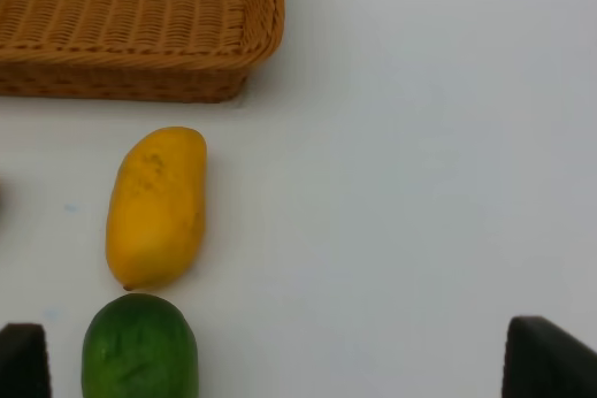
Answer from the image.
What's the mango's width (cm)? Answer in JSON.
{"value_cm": 5.8}

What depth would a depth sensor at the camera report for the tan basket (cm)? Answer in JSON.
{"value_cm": 60.1}

